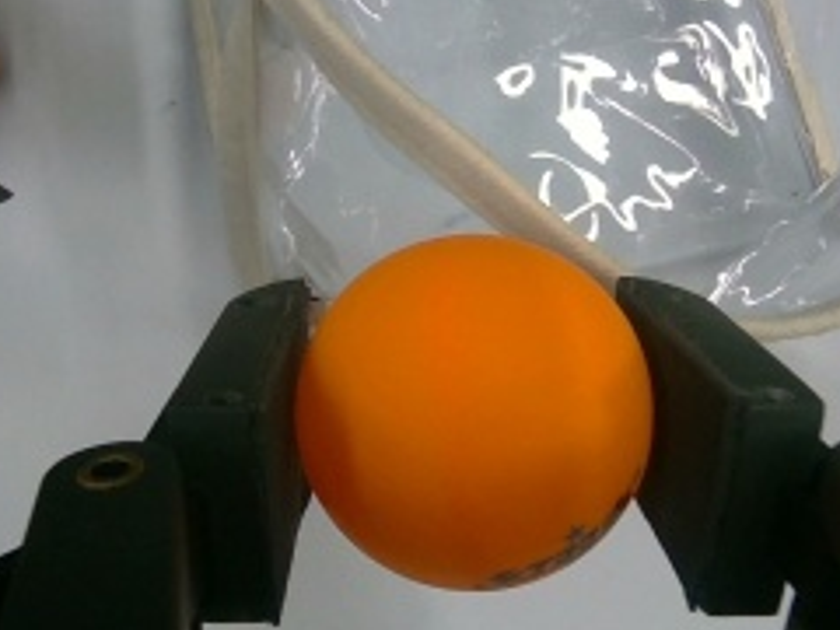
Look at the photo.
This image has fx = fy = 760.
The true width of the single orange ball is 4.5 cm.
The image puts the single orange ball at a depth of 8.4 cm.
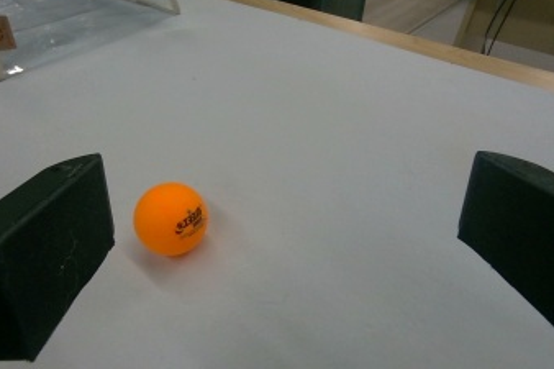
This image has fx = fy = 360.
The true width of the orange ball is 4.0 cm.
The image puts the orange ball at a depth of 18.2 cm.
